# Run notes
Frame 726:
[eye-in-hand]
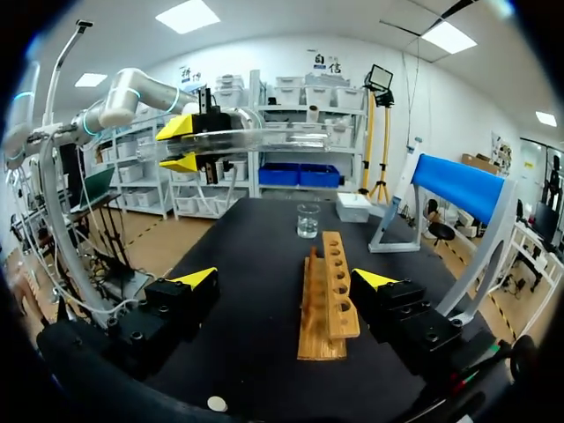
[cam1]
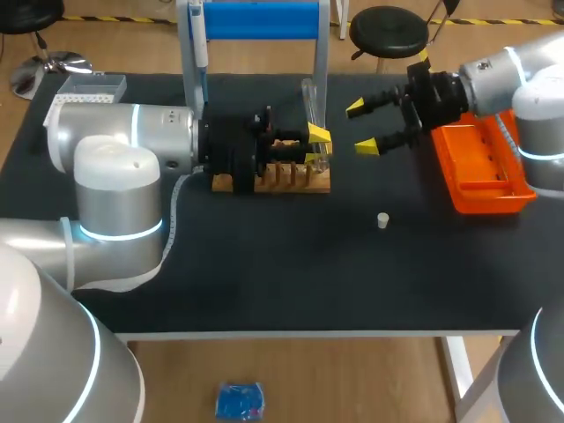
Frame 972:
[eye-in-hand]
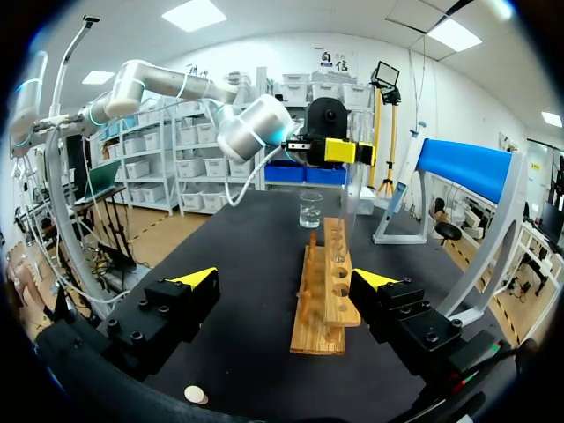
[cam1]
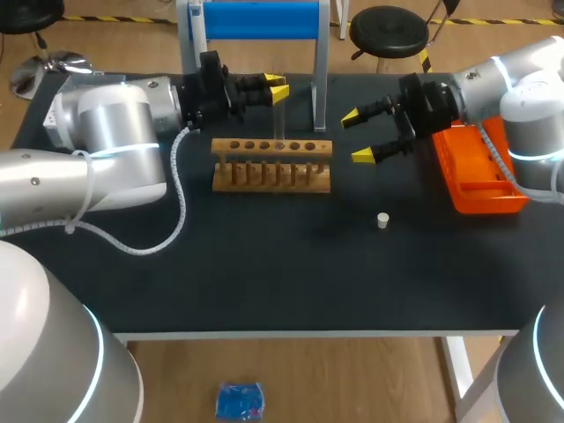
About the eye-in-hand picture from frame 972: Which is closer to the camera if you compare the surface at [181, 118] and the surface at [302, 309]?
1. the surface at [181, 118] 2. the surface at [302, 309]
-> 2
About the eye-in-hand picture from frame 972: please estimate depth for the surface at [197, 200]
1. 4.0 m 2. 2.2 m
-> 2
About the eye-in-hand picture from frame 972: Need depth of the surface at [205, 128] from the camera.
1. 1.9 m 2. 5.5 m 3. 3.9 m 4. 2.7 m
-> 1
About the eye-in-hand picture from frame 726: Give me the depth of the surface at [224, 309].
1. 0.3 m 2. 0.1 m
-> 1
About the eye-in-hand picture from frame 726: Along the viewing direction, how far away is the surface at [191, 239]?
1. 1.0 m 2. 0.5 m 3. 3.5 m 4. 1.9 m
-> 4
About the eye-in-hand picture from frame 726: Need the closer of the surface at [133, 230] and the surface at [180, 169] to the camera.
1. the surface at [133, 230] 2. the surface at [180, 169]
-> 2
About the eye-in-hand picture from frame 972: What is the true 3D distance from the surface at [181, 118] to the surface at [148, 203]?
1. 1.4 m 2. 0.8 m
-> 1
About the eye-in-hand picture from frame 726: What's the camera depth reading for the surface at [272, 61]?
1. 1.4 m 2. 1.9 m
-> 2
